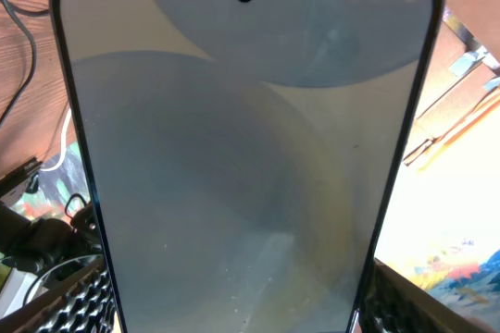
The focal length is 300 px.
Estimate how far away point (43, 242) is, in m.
0.45
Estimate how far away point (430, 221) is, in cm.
103.7
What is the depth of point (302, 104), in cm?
6.6
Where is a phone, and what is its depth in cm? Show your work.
Pixel: (243, 97)
Opposite edges: (84, 166), (397, 166)
Size in the image = 397 - 84 = 313 px
Real size ≈ 7.4 cm
Depth = focal length × real size / size in the image = 300 × 7.4 / 313 = 7.1 cm
